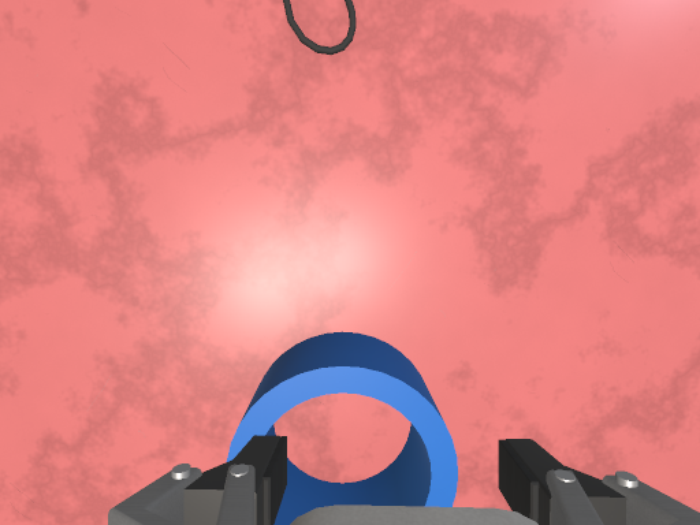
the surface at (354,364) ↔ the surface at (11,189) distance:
7.6 inches.
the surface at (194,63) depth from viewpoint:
7.4 inches.
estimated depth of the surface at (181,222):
7.7 inches.
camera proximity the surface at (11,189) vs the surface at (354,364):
The surface at (354,364).
